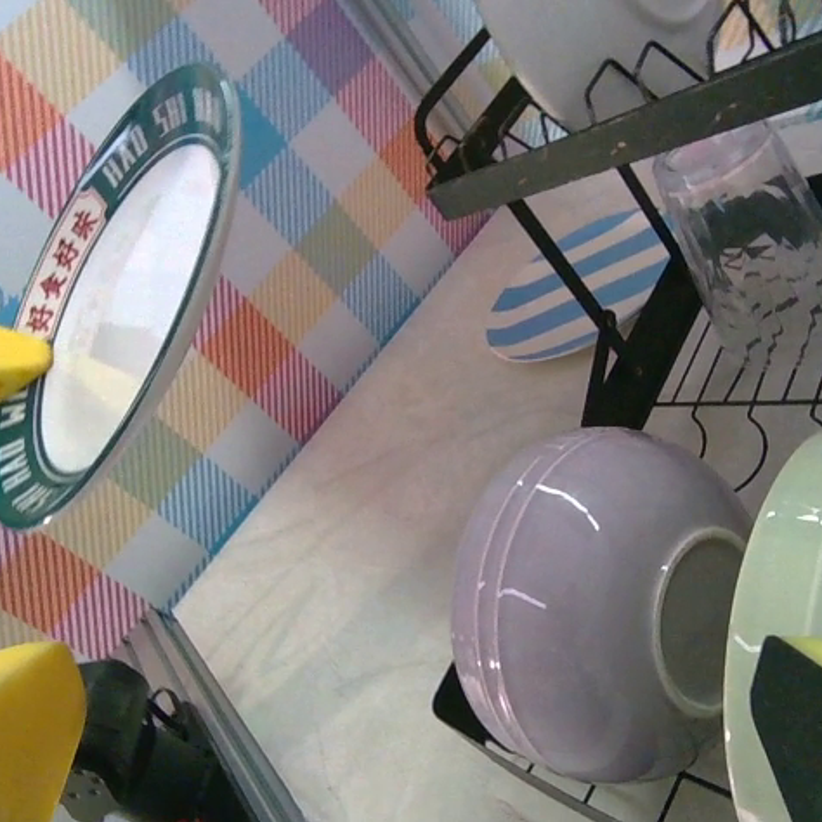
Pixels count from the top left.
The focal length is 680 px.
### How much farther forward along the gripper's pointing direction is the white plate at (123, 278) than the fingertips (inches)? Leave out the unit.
9.5

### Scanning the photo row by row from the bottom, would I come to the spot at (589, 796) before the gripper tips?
yes

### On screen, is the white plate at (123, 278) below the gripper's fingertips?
no

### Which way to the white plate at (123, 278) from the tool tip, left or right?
left

